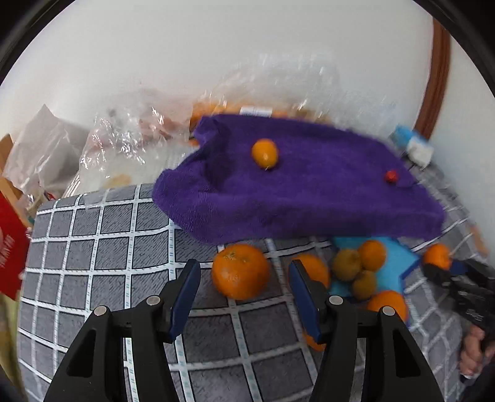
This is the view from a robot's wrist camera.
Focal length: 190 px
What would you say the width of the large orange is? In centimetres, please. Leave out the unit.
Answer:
3.9
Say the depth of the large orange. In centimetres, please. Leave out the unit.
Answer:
11.7
